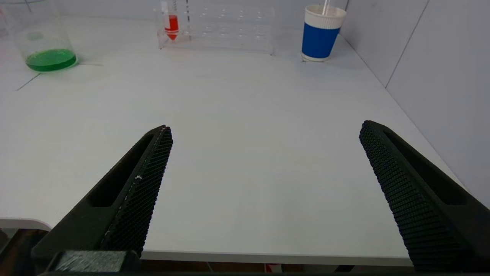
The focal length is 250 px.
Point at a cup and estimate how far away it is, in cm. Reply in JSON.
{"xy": [322, 25], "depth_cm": 45.1}
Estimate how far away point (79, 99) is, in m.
0.357
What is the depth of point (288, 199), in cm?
25.2
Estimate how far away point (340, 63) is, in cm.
50.5
